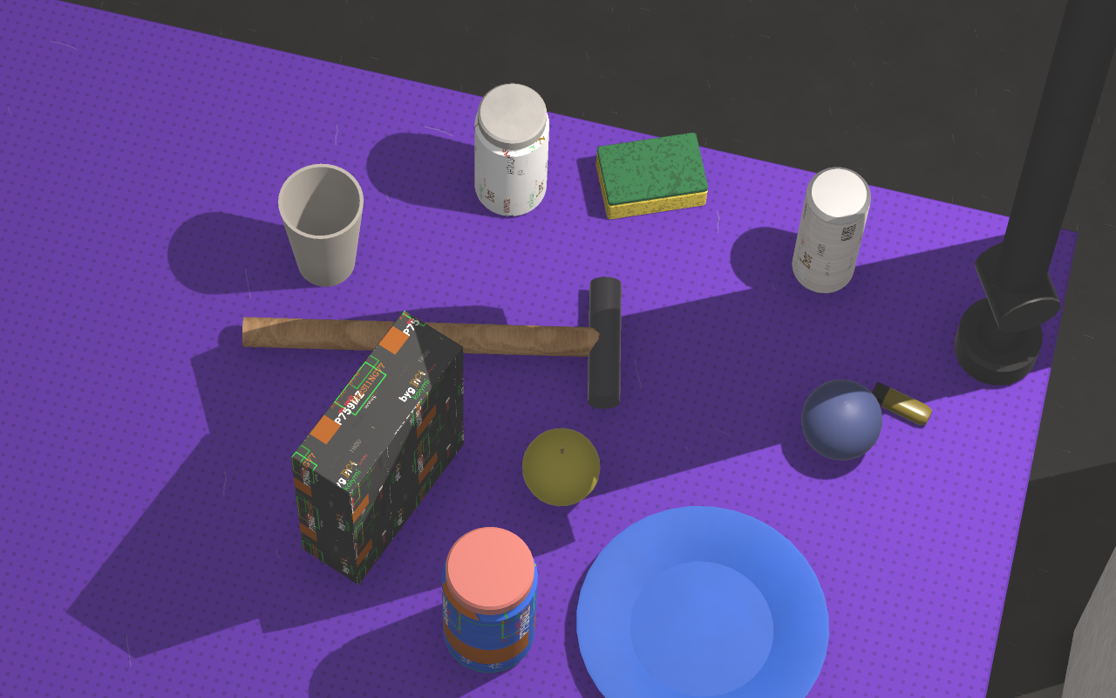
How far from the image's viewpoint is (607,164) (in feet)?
8.857

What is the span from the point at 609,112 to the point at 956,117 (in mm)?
417

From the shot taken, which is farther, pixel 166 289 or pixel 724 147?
pixel 724 147

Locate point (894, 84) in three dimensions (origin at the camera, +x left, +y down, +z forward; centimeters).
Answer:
(-40.8, -32.0, 382.4)

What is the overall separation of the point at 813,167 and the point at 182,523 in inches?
54.53

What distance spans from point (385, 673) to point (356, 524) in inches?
5.78

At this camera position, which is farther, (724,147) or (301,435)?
(724,147)

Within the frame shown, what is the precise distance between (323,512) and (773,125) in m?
1.457

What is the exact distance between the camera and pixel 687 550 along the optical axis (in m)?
2.575

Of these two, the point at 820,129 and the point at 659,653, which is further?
the point at 820,129

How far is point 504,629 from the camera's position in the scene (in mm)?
2443

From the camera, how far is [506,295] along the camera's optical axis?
2.679 metres

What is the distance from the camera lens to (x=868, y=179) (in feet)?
12.359

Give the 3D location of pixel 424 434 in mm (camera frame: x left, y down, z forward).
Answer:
(105, 68, 2488)

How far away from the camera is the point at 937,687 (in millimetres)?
2537

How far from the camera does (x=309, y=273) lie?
8.722ft

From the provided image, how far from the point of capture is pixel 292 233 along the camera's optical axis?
2.589 meters

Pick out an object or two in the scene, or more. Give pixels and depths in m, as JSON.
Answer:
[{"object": "jar", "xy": [489, 599], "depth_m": 2.409}, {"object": "plug", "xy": [901, 404], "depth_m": 2.628}]
